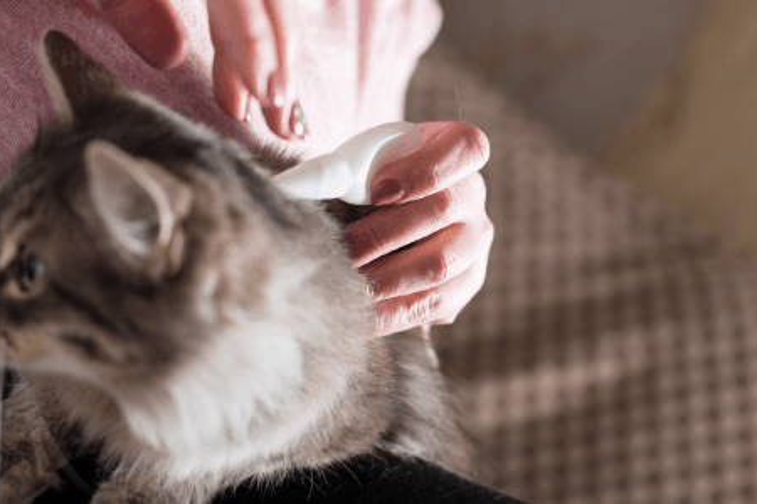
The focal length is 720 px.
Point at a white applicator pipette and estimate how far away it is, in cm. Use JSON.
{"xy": [350, 165], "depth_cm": 26.5}
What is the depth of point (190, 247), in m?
0.23
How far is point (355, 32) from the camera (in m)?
0.39
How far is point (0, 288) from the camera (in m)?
0.25
